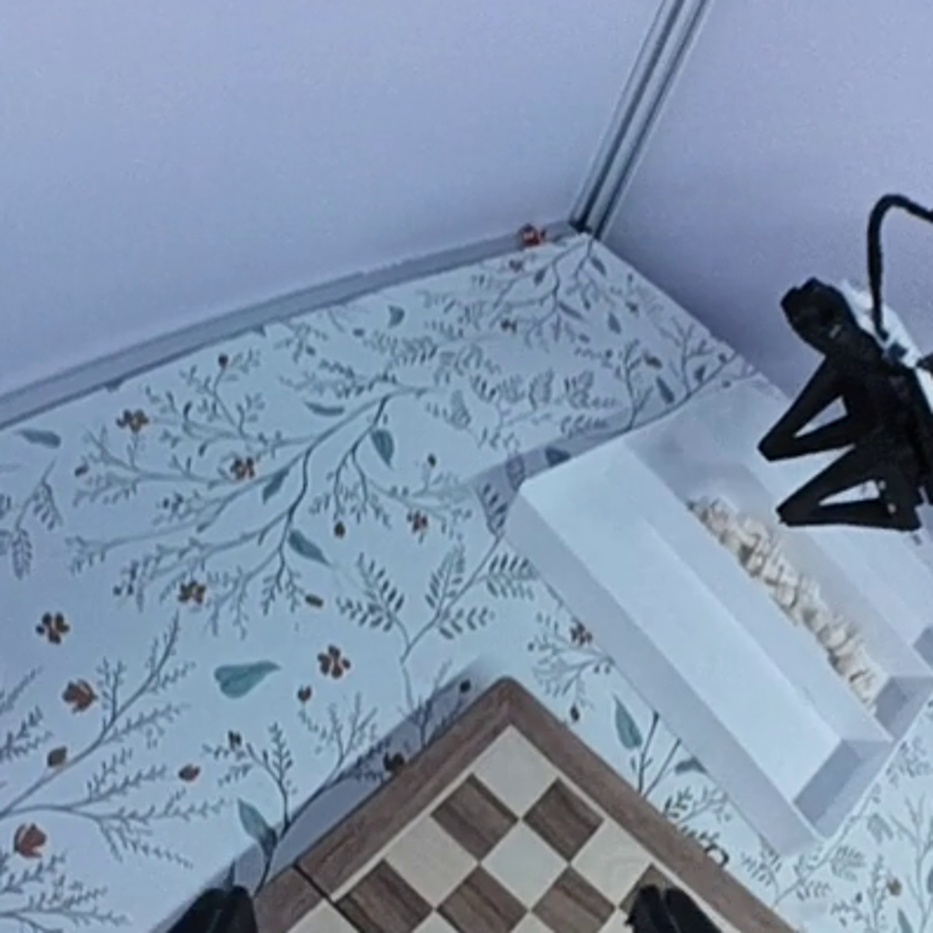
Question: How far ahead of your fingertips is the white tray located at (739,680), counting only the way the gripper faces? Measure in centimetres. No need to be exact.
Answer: Roughly 31 cm ahead of the tips.

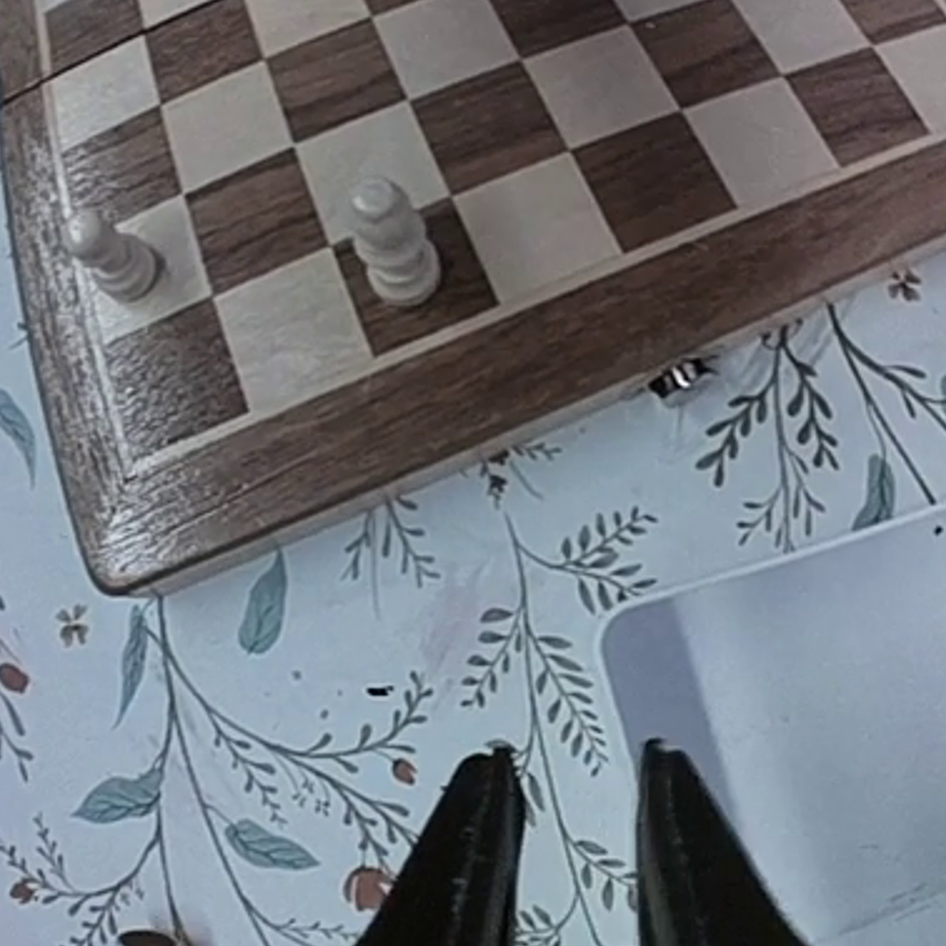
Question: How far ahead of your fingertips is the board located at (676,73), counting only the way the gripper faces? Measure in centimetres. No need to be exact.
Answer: Roughly 16 cm ahead of the tips.

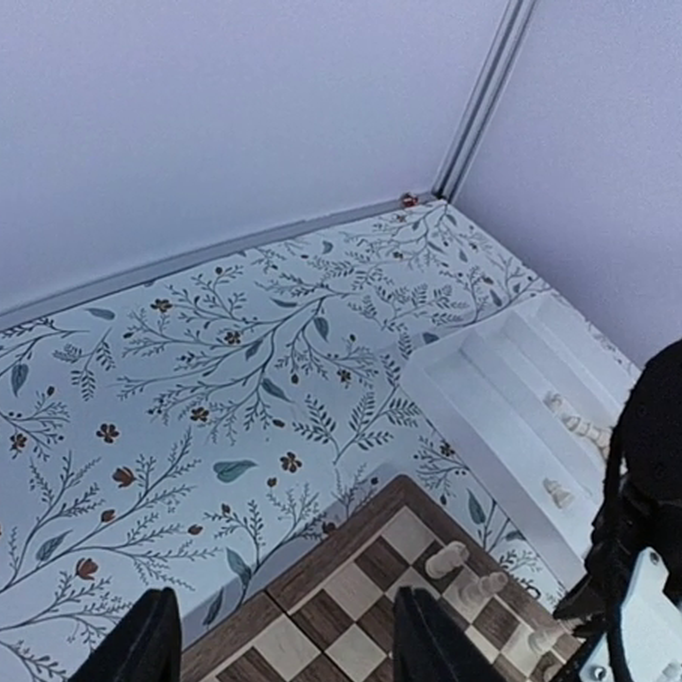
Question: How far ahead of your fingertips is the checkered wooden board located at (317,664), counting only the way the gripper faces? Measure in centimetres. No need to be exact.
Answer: Roughly 10 cm ahead of the tips.

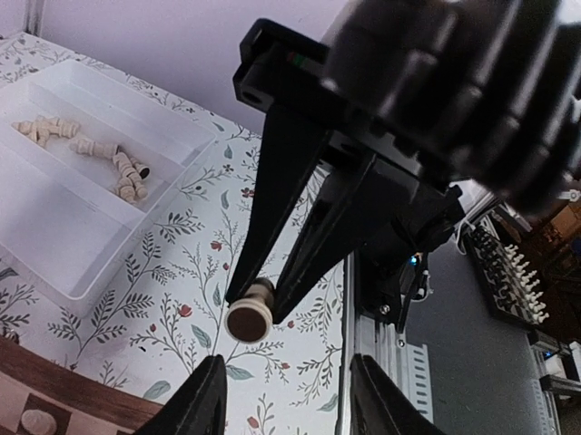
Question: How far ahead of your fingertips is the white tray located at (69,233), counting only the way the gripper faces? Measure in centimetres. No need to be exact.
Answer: Roughly 13 cm ahead of the tips.

